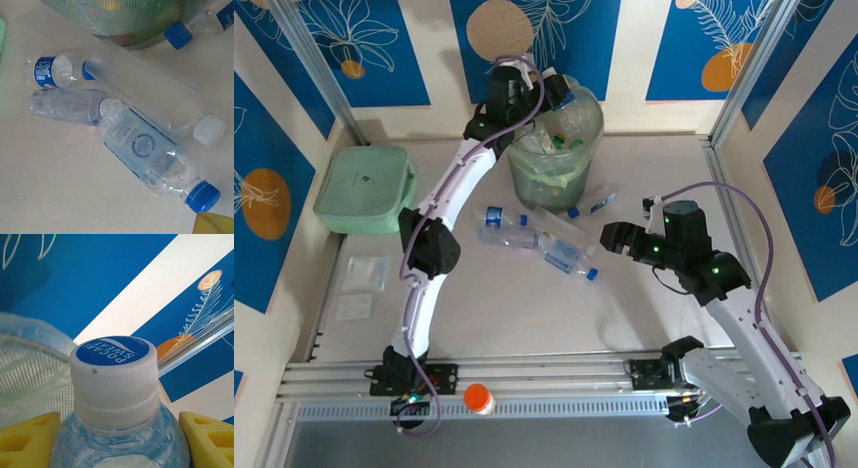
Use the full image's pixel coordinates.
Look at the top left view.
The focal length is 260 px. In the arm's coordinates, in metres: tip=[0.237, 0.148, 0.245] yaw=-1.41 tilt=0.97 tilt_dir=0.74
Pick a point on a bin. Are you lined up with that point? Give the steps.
Bin: pixel (126, 4)
Spot straight below the gripper: (231, 215)
Error right in the picture ≈ -0.054 m
Error up in the picture ≈ 0.228 m
Picture right, in the arm's axes = (cos(yaw), sin(yaw)) = (cos(-1.41), sin(-1.41)) = (0.160, -0.987)
Picture up, in the arm's axes = (-sin(yaw), cos(yaw)) = (0.987, 0.160)
Move = error right * picture right + error up * picture up = -0.054 * (0.160, -0.987) + 0.228 * (0.987, 0.160) = (0.216, 0.090) m
Target = tip + move = (0.237, 0.148) + (0.216, 0.090) = (0.453, 0.238) m
Distance to move = sqrt(0.216^2 + 0.090^2) = 0.234 m
Lined up (within 0.02 m)? 0.234 >= 0.02, so no
